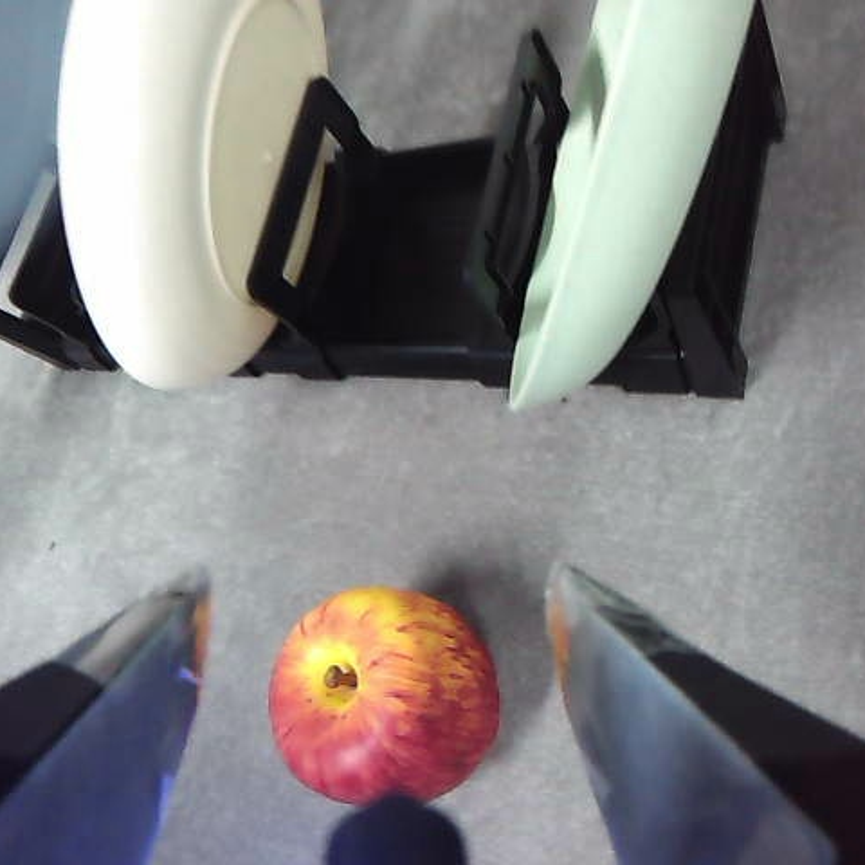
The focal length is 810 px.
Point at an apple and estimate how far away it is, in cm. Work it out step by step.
Pixel: (379, 694)
Edges: (268, 703), (498, 685)
Span in pixels = sqrt((498 - 268)^2 + (703 - 685)^2) = 231 px
Real span: about 7.7 cm
Depth = focal length * real span / span in pixels = 810 * 7.7 / 231 = 27.0 cm
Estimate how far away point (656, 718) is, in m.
0.10
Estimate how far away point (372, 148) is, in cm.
39.2
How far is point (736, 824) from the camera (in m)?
0.08
